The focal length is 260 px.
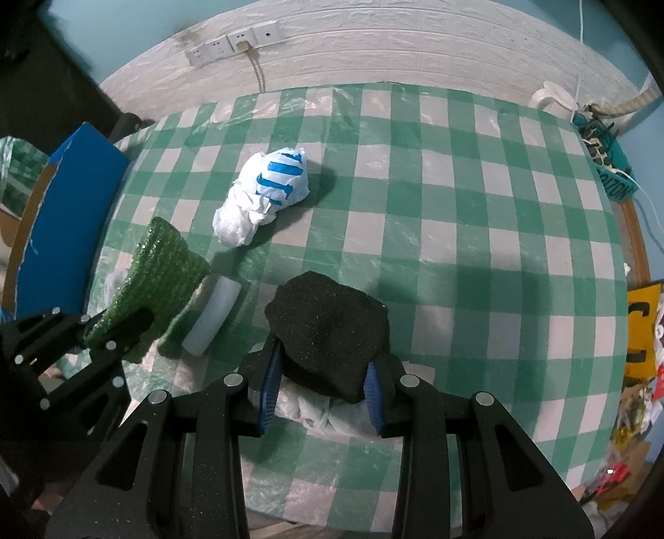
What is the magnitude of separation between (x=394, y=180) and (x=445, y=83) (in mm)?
721

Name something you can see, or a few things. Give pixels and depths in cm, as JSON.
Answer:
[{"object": "black sponge", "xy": [328, 328], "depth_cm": 10.1}, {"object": "checkered tablecloth", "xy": [457, 232], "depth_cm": 18.4}]

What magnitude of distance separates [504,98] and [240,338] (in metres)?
0.99

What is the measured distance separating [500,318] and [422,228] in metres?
0.10

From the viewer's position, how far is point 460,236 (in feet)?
0.60

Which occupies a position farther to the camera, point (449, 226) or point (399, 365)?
point (449, 226)

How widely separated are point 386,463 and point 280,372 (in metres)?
0.11

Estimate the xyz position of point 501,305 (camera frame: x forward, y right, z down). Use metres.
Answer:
(0.159, 0.138, 0.029)

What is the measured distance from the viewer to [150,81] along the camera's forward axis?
0.61m

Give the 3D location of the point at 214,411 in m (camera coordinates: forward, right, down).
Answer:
(0.062, -0.031, 0.042)

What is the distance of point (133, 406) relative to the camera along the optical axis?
0.17 m

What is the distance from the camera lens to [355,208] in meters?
0.21

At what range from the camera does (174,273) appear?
6.18 inches

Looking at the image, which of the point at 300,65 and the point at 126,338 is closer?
the point at 126,338

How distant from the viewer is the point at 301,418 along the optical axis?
12.4 cm

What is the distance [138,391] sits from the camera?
177 millimetres

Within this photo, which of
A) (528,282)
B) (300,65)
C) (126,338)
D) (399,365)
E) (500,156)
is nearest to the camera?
(399,365)

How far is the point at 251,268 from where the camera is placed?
0.21m
